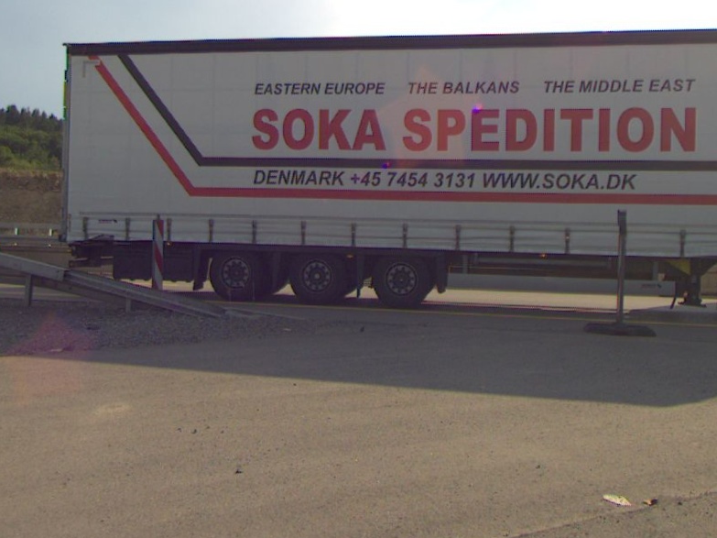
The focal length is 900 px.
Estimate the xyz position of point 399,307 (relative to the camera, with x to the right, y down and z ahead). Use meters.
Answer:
(0.56, 0.51, 12.69)

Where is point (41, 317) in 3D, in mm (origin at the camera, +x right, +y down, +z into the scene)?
(-3673, 544, 10202)

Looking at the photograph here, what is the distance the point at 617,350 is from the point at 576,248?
4619 millimetres

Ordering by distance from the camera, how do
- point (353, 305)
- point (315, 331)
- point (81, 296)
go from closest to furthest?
point (315, 331) < point (81, 296) < point (353, 305)

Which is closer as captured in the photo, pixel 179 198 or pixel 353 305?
pixel 353 305

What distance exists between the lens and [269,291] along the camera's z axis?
14.4 meters

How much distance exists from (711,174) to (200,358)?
8428 millimetres

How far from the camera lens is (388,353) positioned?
8797 millimetres

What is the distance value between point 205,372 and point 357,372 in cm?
130

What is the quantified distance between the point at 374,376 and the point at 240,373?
1121mm

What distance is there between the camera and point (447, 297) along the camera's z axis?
1446 centimetres

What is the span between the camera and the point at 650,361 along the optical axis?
891cm

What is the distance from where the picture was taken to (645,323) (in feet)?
37.1

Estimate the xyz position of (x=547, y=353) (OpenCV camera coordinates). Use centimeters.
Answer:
(184, 79, 918)

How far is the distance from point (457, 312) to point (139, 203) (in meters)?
5.54

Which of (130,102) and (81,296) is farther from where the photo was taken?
(130,102)

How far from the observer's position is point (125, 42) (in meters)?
14.2

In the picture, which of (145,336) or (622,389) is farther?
(145,336)

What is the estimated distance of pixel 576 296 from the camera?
15697mm

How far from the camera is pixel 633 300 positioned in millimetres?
15355

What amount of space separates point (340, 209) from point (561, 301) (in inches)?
150

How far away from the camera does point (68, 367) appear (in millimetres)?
7388

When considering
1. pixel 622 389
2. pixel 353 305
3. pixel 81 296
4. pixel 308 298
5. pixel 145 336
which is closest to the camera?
pixel 622 389
